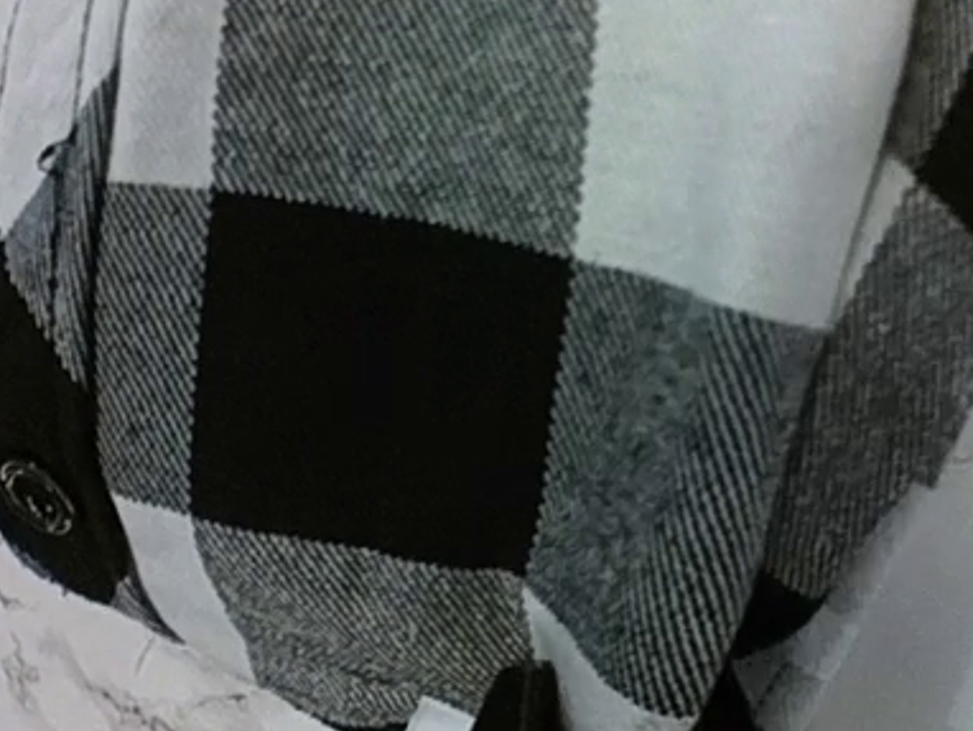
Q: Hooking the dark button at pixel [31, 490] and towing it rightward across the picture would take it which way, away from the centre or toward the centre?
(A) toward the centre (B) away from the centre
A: A
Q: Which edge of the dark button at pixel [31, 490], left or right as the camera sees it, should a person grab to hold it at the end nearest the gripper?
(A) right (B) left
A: A
